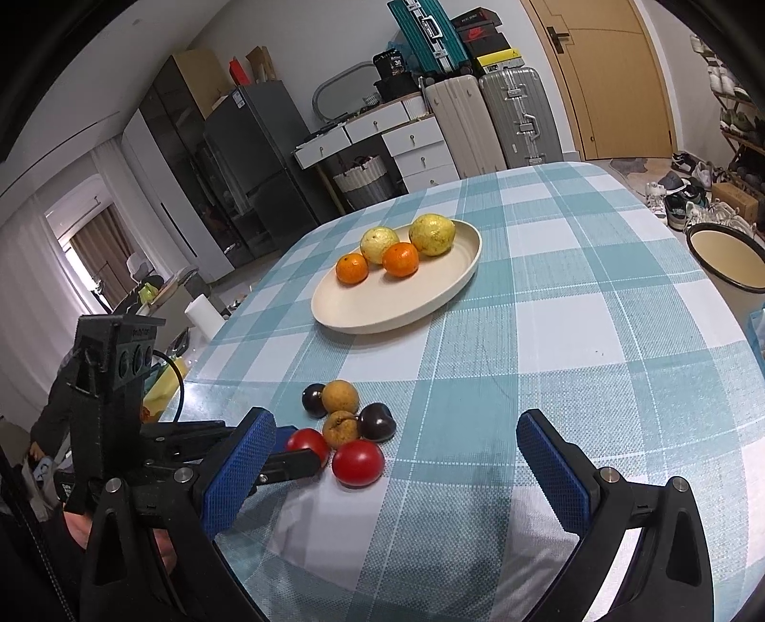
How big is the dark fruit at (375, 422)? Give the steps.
Real size ≈ 2.6 cm
Endpoints: (367, 405), (384, 441)
Size in the image = √((384 − 367)² + (441 − 405)²) = 40 px
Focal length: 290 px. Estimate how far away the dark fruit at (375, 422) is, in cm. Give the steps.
Depth = focal length × real size / size in the image = 290 × 2.6 / 40 = 18.9 cm
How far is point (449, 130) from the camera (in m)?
1.346
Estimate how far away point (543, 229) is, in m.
0.290
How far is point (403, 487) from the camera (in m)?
0.155
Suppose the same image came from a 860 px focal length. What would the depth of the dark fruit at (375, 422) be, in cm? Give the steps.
Depth = focal length × real size / size in the image = 860 × 2.6 / 40 = 55.9 cm
